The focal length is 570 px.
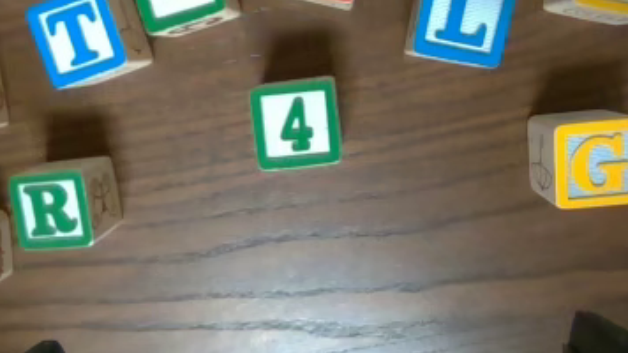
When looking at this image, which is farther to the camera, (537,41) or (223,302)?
(223,302)

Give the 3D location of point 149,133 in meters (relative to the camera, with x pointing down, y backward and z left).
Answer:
(-0.018, -0.237, 0.069)

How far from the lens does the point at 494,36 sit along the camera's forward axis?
192 millimetres

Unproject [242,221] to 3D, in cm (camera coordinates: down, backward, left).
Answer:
(1.9, -24.2, 3.0)

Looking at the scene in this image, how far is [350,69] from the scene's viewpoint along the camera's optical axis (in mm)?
227

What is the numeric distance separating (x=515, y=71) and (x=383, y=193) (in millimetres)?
70

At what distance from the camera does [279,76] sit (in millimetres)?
229

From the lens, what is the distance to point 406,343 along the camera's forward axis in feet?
0.820

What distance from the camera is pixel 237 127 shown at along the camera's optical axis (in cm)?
23.5

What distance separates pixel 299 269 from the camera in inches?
9.66

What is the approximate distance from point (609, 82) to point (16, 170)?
0.807 feet

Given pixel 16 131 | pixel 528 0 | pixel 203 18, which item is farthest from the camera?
pixel 16 131

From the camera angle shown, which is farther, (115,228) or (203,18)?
(115,228)

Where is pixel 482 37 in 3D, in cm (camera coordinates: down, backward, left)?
(-4.7, -19.2, -5.6)

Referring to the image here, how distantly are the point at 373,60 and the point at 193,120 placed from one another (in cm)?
7.7

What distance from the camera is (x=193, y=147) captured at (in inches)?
9.33

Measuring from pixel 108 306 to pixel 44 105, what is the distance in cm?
9.2

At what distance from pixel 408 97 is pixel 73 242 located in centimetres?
14.2

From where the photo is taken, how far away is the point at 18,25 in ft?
0.756

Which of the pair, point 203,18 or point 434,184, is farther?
point 434,184

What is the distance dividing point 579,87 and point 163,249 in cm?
18.3

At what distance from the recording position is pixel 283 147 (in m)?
0.205

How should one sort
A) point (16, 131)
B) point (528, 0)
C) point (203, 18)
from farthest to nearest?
point (16, 131)
point (528, 0)
point (203, 18)
